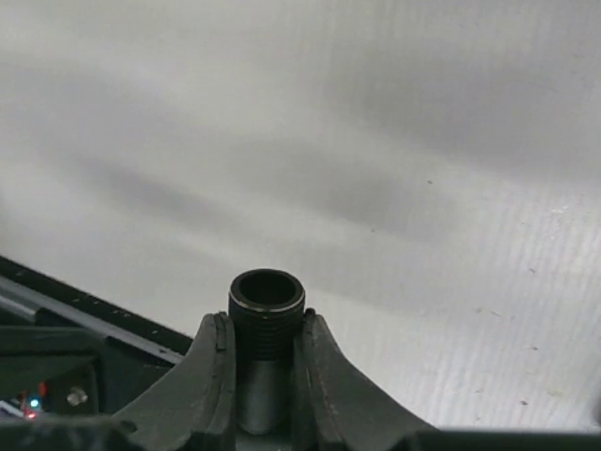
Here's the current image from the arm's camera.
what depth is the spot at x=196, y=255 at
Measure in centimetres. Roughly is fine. around 29 cm
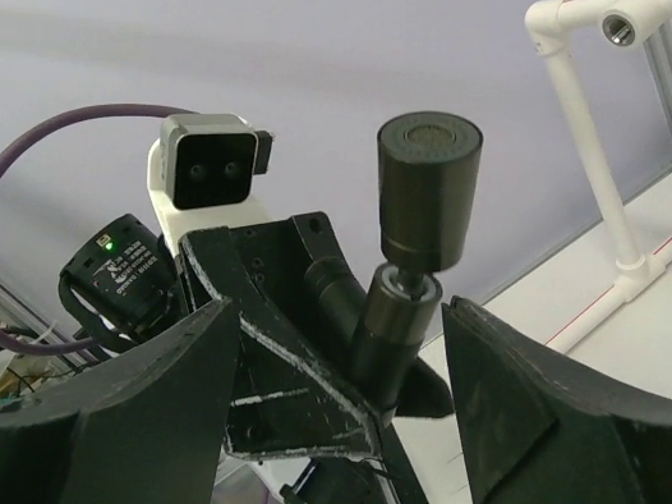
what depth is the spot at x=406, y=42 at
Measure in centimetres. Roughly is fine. around 69 cm
